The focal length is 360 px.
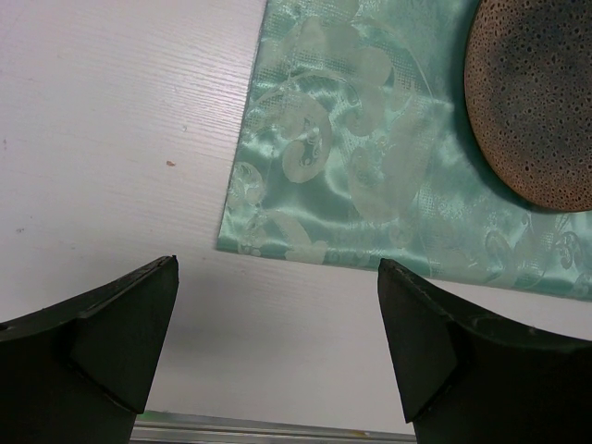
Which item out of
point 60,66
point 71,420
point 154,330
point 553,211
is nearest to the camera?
point 71,420

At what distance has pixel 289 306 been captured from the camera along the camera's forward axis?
0.316 meters

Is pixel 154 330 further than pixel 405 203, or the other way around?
pixel 405 203

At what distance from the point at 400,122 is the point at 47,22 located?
0.911ft

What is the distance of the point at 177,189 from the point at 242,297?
10.4 cm

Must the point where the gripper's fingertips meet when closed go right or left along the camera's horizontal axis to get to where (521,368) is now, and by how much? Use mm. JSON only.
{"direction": "right", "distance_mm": 42}

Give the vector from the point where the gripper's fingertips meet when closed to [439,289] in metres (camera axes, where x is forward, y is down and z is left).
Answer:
(-0.044, 0.002, -0.050)

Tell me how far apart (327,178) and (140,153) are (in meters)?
0.149

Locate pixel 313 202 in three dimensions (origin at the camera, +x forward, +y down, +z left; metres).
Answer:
(0.303, -0.019, -0.020)

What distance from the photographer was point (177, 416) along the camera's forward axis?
31.2cm

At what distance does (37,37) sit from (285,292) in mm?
265

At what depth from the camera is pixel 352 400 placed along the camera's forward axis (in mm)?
342

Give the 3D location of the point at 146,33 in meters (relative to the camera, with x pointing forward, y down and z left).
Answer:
(0.266, -0.142, 0.105)

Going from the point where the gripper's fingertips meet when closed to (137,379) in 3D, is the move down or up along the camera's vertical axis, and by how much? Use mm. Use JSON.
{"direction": "down", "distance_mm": 32}

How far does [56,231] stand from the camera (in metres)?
0.273

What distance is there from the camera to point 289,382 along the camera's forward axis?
327 millimetres

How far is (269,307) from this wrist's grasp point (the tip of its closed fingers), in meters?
0.173

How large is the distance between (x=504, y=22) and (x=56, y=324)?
0.383 m

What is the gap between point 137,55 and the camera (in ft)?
0.875

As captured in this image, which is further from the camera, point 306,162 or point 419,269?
point 419,269

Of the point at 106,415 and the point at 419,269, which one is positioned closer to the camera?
the point at 106,415

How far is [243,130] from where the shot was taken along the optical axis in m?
0.285

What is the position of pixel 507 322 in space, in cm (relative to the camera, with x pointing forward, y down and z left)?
(8.0, 2.2, -4.9)

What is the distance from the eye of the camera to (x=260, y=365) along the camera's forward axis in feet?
1.048

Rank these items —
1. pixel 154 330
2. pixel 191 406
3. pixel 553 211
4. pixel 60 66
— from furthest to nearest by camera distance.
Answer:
pixel 553 211
pixel 191 406
pixel 60 66
pixel 154 330

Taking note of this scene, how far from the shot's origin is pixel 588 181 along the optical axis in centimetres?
34.3

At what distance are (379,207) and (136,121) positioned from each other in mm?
208
